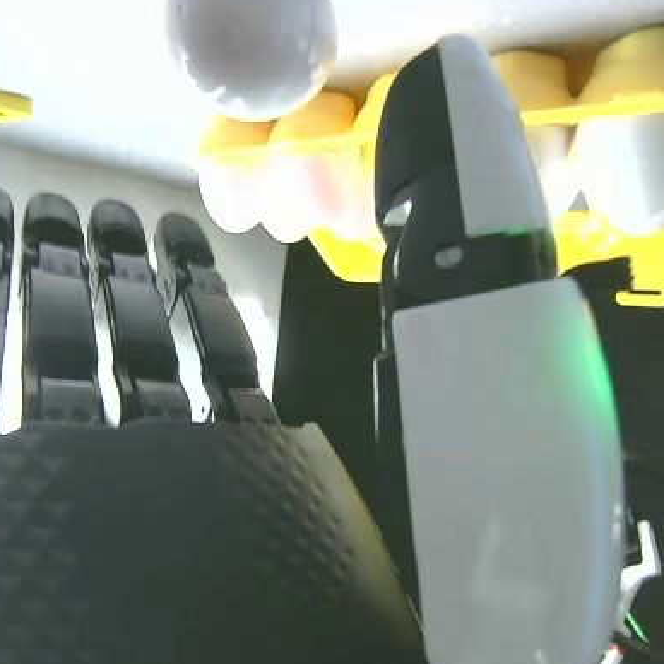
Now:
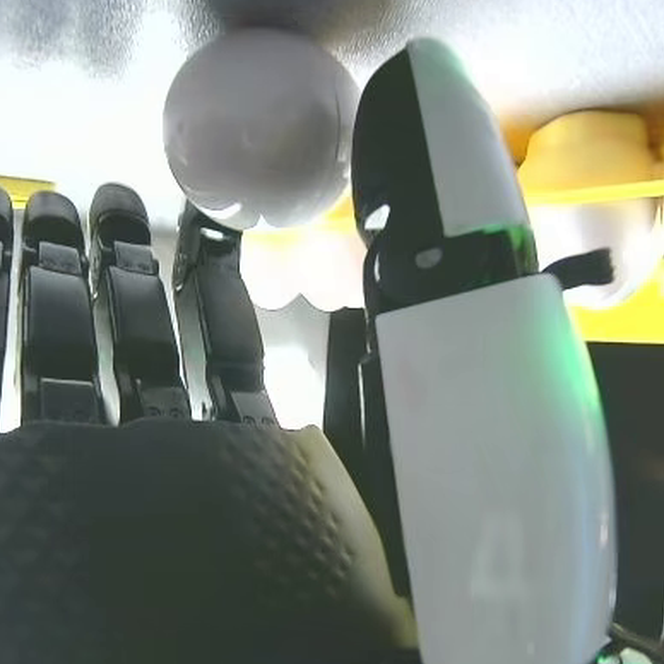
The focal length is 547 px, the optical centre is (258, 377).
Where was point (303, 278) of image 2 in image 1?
[264, 204]
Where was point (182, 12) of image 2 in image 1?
out of view
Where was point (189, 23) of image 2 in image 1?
out of view
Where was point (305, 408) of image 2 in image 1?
hidden
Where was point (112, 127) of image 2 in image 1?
[99, 35]
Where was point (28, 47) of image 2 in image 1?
out of view
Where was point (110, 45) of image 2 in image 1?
out of view
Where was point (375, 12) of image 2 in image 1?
out of view
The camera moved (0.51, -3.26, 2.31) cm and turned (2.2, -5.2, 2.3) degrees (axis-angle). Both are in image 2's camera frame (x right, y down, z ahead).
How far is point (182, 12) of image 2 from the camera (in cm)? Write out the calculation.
In image 1: out of view, so can't triangulate
Estimated depth ≈ 11.8 cm
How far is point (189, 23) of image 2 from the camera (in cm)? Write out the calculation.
In image 1: out of view, so can't triangulate
Estimated depth ≈ 12.3 cm
